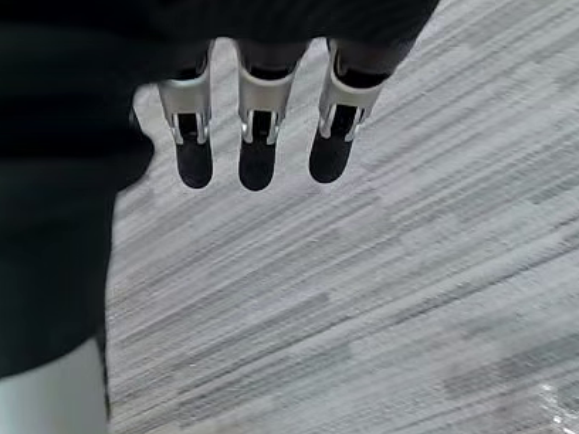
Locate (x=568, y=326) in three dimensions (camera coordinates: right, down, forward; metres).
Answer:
(0.366, 0.149, 0.609)

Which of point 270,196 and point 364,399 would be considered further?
point 270,196

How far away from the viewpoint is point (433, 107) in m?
0.83

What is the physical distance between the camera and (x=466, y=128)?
79.2cm

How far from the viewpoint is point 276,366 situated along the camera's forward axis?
0.71m

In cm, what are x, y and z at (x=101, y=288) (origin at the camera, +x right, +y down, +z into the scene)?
(-3.8, 1.4, 8.1)

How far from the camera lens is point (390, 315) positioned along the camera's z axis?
687mm

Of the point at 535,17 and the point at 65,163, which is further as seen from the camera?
the point at 535,17

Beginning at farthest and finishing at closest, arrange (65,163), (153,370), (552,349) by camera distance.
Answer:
(153,370)
(552,349)
(65,163)

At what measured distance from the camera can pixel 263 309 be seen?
2.517 feet

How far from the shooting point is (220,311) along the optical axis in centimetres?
79.8

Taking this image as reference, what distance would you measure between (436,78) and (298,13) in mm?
851

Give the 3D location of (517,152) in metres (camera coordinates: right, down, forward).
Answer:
(0.348, -0.094, 0.744)

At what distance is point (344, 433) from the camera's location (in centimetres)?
62.6

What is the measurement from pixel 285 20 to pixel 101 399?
0.08 meters

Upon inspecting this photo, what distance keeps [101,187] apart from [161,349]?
0.82m

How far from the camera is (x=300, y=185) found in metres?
0.86

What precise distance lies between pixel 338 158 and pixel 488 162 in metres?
0.65

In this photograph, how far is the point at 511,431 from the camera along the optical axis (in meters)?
0.57

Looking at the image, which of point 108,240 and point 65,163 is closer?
point 65,163

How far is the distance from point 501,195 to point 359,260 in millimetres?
229

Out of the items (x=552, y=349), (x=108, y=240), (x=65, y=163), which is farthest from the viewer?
(x=552, y=349)

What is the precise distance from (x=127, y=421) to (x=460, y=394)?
0.59 metres
